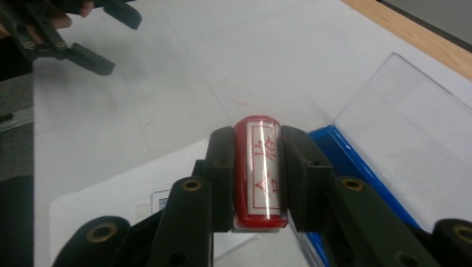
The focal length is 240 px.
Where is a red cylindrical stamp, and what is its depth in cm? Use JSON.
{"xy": [259, 181], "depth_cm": 8.4}
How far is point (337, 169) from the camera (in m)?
0.218
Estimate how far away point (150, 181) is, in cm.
22.2
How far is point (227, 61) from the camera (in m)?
0.330
